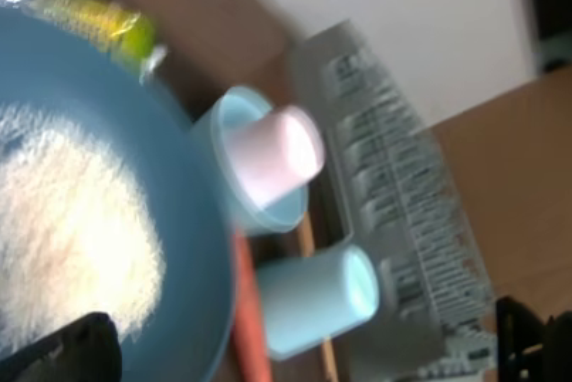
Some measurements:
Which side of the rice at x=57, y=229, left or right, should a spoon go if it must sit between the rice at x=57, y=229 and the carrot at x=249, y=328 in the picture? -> right
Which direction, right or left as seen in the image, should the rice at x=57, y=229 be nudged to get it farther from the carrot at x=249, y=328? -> left
